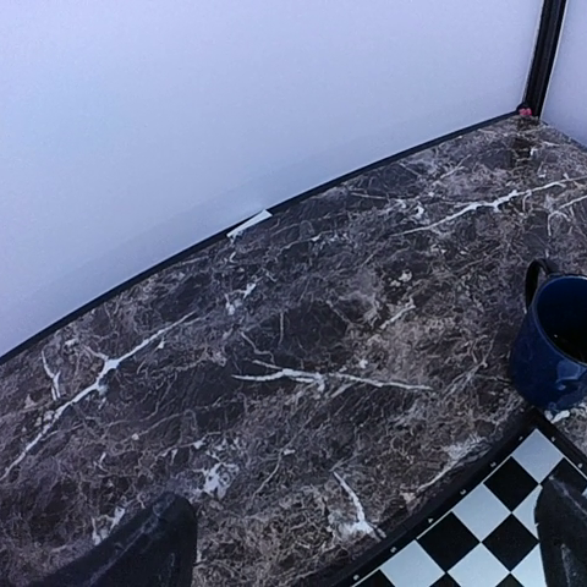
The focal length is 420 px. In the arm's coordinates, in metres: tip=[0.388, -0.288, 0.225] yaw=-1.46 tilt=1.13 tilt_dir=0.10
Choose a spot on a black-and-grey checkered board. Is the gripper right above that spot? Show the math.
Black-and-grey checkered board: pixel (478, 541)
Going straight down, the gripper lands at: (361, 568)
Offset right in the picture: about 0.081 m
Offset up in the picture: about 0.014 m
Picture right, in the arm's axes = (cos(yaw), sin(yaw)) = (cos(-1.46), sin(-1.46)) = (0.111, -0.994)
Picture up, in the arm's axes = (-sin(yaw), cos(yaw)) = (0.994, 0.111)
Move = offset right * picture right + offset up * picture up = 0.081 * (0.111, -0.994) + 0.014 * (0.994, 0.111) = (0.023, -0.079) m
New position = tip + move = (0.388, -0.288) + (0.023, -0.079) = (0.411, -0.367) m
Distance to move = sqrt(0.023^2 + (-0.079)^2) = 0.082 m
Lined up (within 0.02 m)? 0.082 >= 0.02, so no
